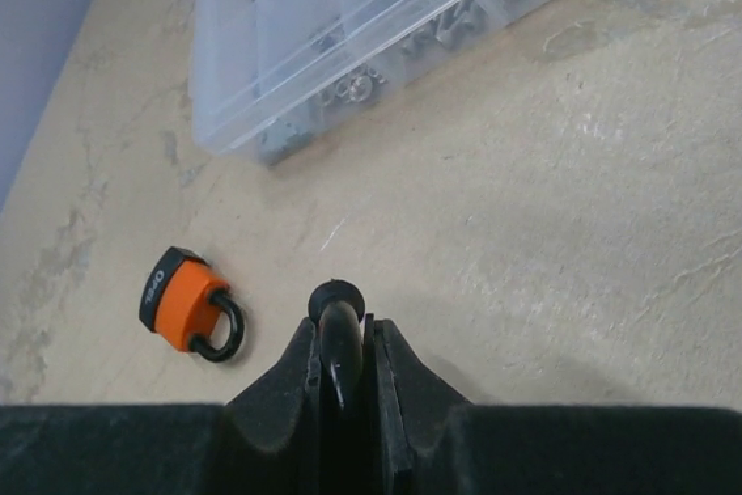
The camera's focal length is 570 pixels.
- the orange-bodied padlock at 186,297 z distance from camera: 29.0 cm
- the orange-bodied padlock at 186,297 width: 4.2 cm
